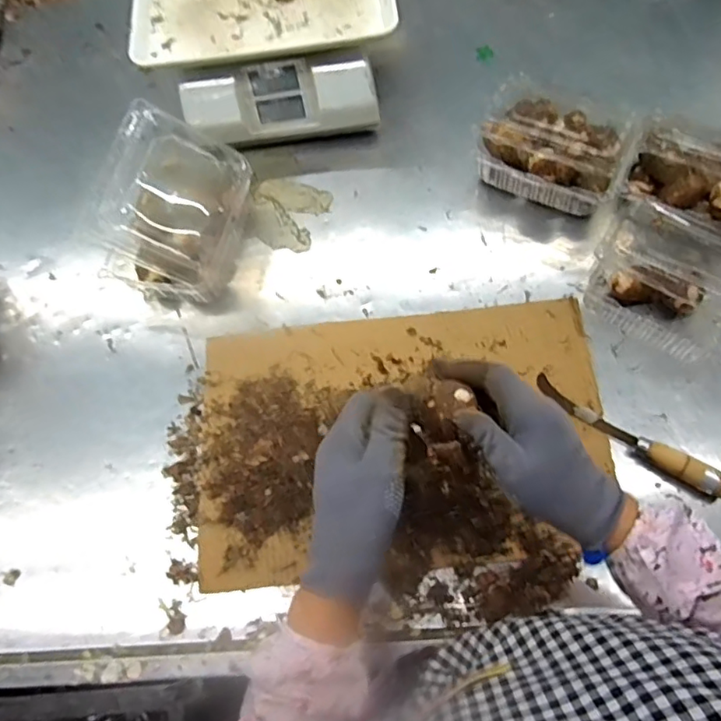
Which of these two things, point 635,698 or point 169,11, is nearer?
point 635,698

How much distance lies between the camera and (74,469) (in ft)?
2.026

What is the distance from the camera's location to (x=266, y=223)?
702mm

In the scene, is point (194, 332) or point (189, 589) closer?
point (189, 589)

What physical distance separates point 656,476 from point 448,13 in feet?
2.306

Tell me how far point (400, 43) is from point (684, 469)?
27.13 inches

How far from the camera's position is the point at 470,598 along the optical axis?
0.515 metres

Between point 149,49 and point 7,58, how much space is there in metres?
0.332

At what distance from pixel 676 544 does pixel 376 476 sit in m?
0.200

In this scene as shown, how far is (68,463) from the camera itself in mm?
620

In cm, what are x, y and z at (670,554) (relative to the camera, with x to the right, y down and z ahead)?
(19.8, 12.4, 34.5)

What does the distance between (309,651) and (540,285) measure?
464 millimetres

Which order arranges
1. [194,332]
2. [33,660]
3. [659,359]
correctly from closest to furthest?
[33,660], [659,359], [194,332]

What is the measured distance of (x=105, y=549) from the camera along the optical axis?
22.86 inches

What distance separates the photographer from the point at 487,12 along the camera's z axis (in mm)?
826

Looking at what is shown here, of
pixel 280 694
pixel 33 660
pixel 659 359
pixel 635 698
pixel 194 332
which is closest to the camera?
pixel 635 698

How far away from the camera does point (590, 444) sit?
0.560 meters

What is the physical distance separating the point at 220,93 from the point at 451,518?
1.795ft

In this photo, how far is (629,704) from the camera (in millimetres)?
245

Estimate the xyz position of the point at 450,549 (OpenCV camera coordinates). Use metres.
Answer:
(0.087, 0.181, 0.534)

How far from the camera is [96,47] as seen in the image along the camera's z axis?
33.30 inches

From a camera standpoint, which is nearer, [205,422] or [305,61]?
[205,422]

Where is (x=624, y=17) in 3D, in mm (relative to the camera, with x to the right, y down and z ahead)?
(380, -491, 808)
